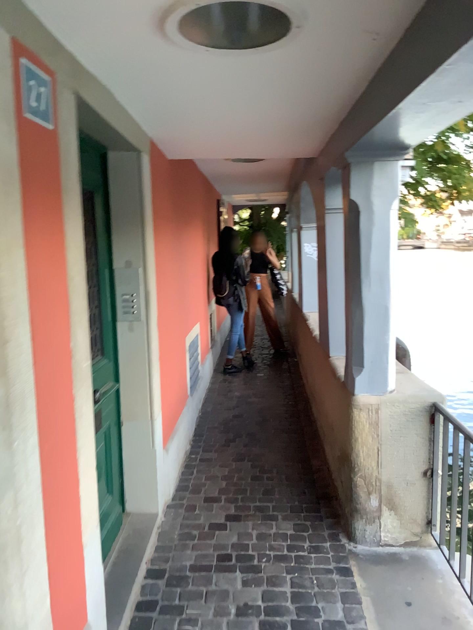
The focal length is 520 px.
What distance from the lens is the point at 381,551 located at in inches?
99.5

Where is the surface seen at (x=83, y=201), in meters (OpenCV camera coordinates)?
(-0.69, -0.48, 2.38)

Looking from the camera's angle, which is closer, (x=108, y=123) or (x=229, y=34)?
(x=229, y=34)

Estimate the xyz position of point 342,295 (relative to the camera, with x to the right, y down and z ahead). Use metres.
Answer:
(0.51, -0.06, 2.50)

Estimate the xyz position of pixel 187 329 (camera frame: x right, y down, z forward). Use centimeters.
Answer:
(-37, 17, 401)

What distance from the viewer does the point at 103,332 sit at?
252 cm

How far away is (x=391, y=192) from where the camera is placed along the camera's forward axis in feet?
7.93

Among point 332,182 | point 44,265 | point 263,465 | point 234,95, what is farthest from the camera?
point 263,465

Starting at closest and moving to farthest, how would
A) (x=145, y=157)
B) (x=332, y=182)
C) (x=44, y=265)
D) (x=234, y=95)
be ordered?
1. (x=44, y=265)
2. (x=234, y=95)
3. (x=145, y=157)
4. (x=332, y=182)

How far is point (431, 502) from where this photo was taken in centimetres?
250

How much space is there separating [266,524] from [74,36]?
2405mm

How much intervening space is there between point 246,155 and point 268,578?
2.31m

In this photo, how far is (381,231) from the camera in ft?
7.97

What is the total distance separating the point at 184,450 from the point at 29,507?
2.58 m

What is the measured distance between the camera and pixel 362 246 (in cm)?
244

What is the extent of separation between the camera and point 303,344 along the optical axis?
405 centimetres

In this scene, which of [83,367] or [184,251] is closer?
[83,367]

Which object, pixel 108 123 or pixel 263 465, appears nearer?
pixel 108 123

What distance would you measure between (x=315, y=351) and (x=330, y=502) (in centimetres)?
119

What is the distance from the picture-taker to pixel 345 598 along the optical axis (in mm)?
2209

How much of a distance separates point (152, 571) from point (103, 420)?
2.41 feet

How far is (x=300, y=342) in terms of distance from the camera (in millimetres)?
4086

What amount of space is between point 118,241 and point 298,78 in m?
1.22
